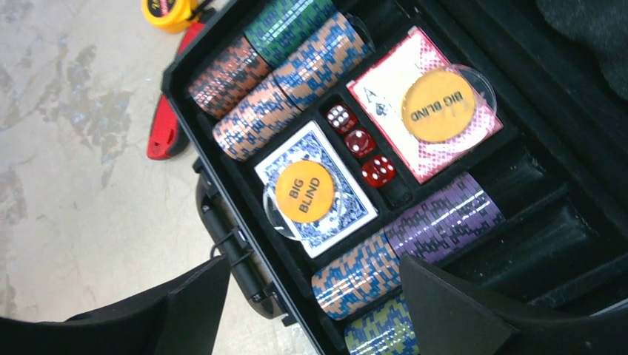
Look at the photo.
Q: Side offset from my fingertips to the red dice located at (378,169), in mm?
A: Right 46 mm
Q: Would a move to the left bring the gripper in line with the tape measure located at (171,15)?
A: Yes
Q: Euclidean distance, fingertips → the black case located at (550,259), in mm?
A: About 170 mm
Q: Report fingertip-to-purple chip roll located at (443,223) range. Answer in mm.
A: About 98 mm
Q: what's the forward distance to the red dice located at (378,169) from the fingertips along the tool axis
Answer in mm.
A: About 94 mm
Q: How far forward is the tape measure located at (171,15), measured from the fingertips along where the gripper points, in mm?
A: About 262 mm
